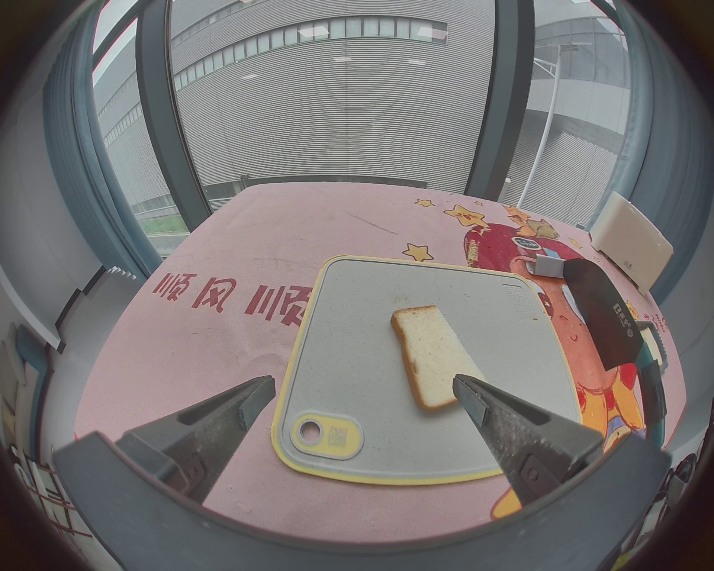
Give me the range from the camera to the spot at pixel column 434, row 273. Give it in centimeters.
20.8
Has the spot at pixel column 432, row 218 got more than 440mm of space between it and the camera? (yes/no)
No.
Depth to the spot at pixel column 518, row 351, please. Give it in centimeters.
14.0
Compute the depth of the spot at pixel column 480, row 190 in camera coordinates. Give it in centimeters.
62.7
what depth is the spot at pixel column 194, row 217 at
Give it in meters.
0.882
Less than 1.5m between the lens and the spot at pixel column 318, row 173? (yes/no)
Yes.
